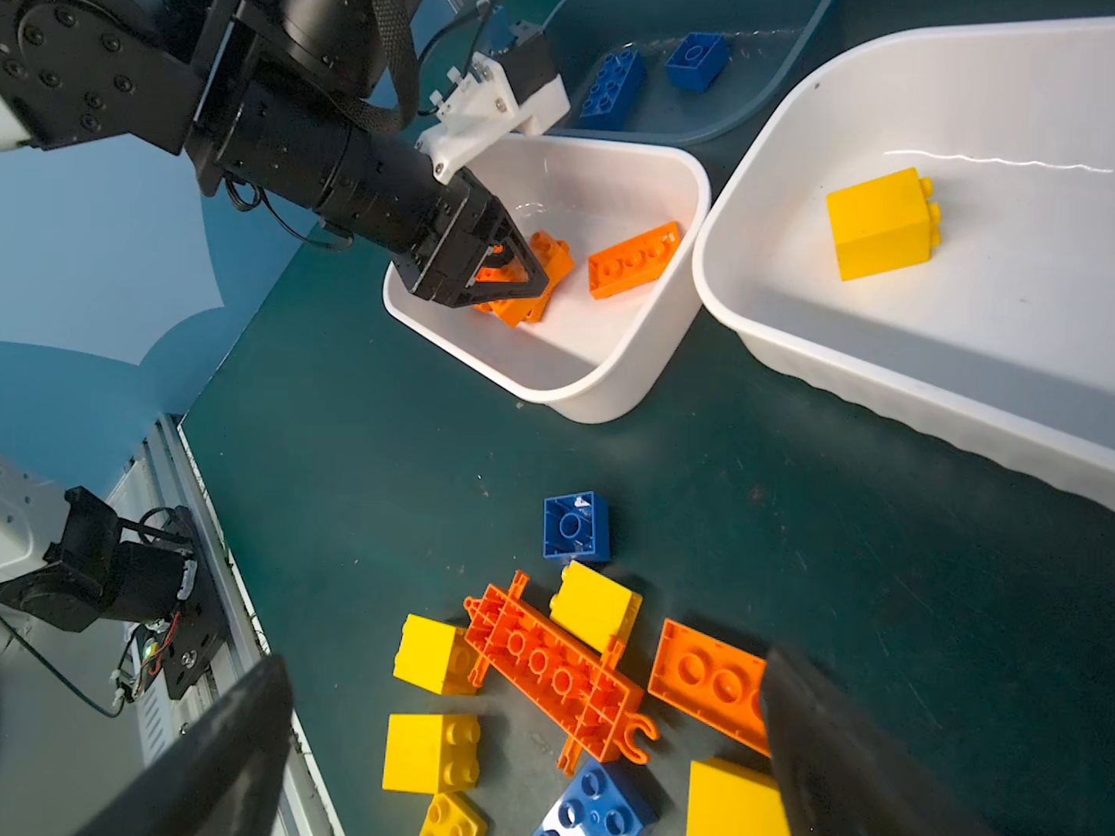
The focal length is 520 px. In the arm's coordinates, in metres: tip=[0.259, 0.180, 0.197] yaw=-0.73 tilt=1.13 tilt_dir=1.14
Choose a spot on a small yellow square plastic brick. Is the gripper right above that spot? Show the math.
Small yellow square plastic brick: pixel (884, 217)
Where the gripper would land: (728, 713)
Error right in the picture ≈ 0.123 m
Error up in the picture ≈ 0.191 m
Picture right, in the arm's axes = (cos(yaw), sin(yaw)) = (cos(-0.73), sin(-0.73)) = (0.745, -0.667)
Picture up, in the arm's axes = (-sin(yaw), cos(yaw)) = (0.667, 0.745)
Move = error right × picture right + error up × picture up = 0.123 × (0.745, -0.667) + 0.191 × (0.667, 0.745) = (0.219, 0.060) m
New position = tip + move = (0.259, 0.180) + (0.219, 0.060) = (0.478, 0.240) m
Distance to move = √(0.219² + 0.060²) = 0.227 m
Lined up (within 0.02 m)? 0.227 ≥ 0.02, so no
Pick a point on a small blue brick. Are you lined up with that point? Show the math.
Small blue brick: pixel (575, 520)
Where the gripper would land: (728, 713)
Error right in the picture ≈ -0.063 m
Error up in the picture ≈ 0.090 m
Picture right, in the arm's axes = (cos(yaw), sin(yaw)) = (cos(-0.73), sin(-0.73)) = (0.745, -0.667)
Picture up, in the arm's axes = (-sin(yaw), cos(yaw)) = (0.667, 0.745)
Move = error right × picture right + error up × picture up = -0.063 × (0.745, -0.667) + 0.090 × (0.667, 0.745) = (0.013, 0.109) m
New position = tip + move = (0.259, 0.180) + (0.013, 0.109) = (0.272, 0.289) m
Distance to move = √(0.013² + 0.109²) = 0.110 m
Lined up (within 0.02 m)? 0.110 ≥ 0.02, so no
